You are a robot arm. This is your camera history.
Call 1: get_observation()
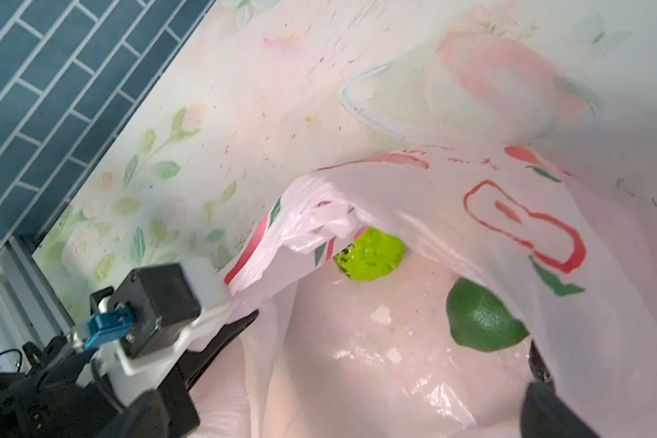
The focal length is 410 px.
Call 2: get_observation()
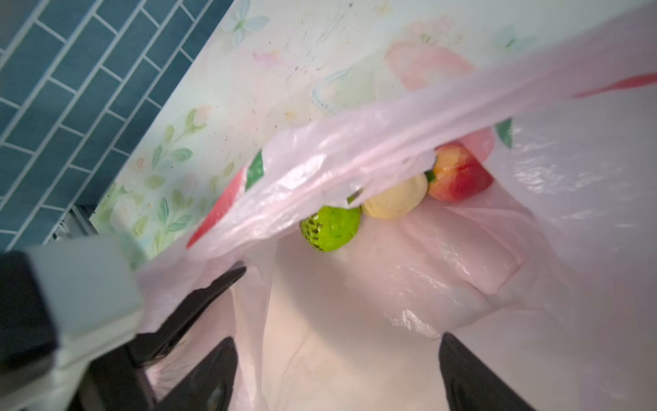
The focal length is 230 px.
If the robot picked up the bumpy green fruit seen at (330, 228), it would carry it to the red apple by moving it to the right in the frame.
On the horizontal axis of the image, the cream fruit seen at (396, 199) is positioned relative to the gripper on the right.
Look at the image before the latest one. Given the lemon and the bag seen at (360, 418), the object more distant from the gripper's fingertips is the bag.
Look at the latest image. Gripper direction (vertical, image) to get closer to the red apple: up.
